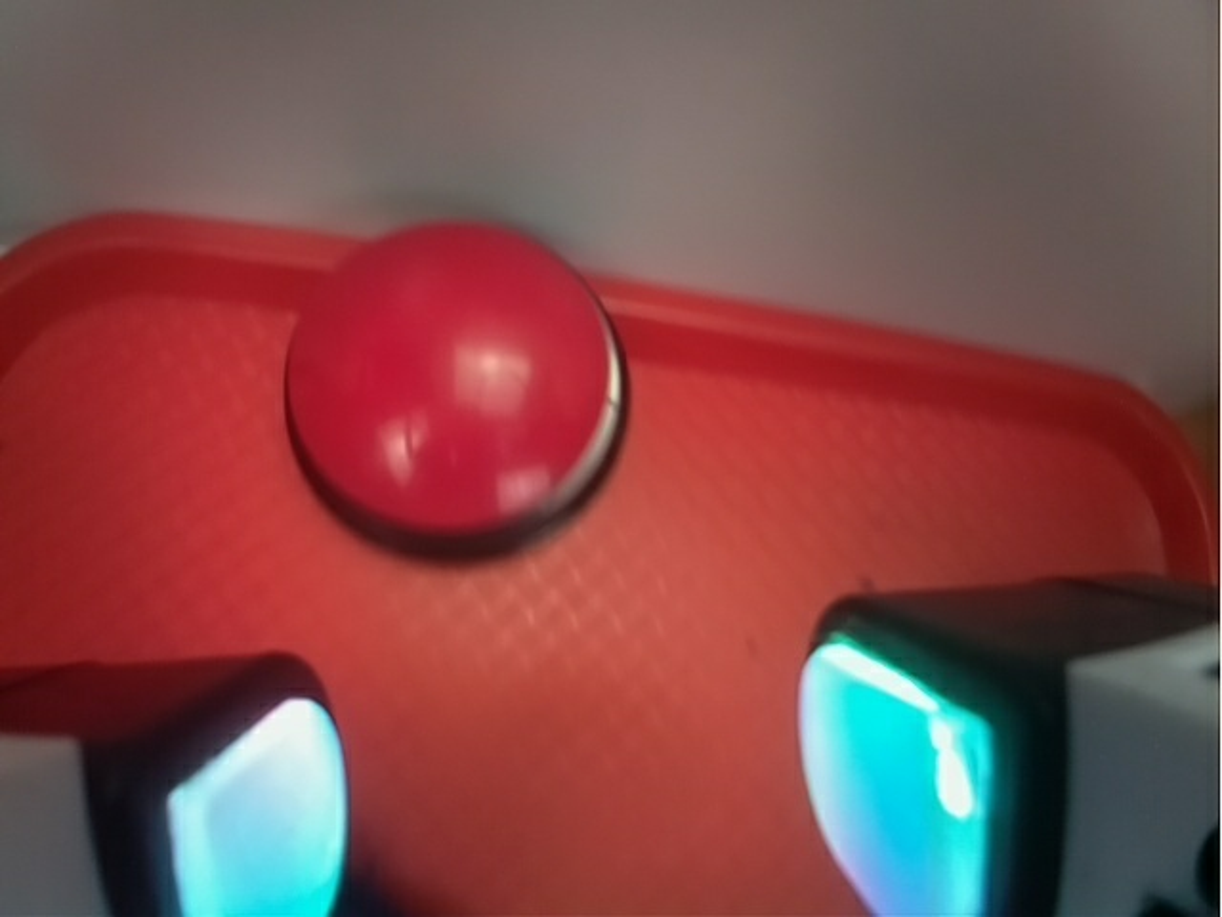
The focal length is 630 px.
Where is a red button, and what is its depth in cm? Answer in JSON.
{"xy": [443, 457], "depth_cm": 12.8}
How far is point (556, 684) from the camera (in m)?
0.157
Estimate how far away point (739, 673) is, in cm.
16.6
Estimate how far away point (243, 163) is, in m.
0.150
